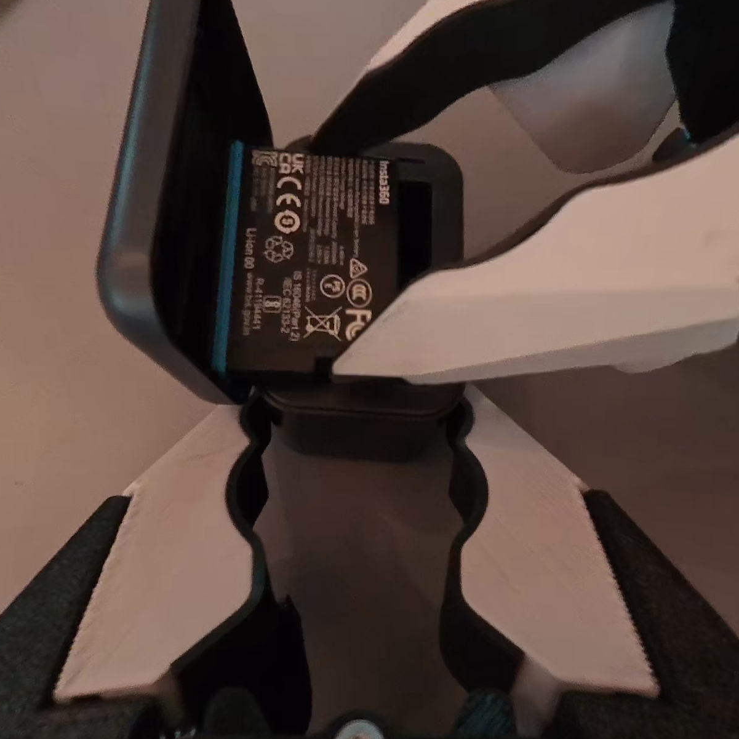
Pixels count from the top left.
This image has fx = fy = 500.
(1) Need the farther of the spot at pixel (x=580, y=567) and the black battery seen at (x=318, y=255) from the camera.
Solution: The black battery seen at (x=318, y=255)
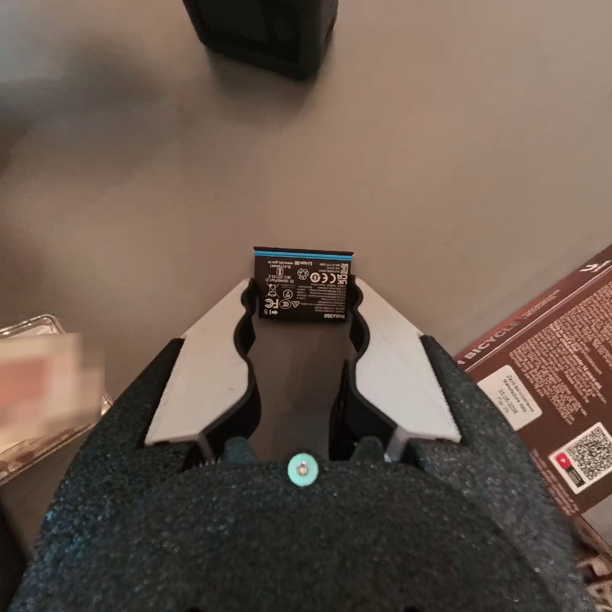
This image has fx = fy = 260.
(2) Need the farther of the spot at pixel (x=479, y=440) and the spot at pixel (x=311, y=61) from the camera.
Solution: The spot at pixel (x=311, y=61)
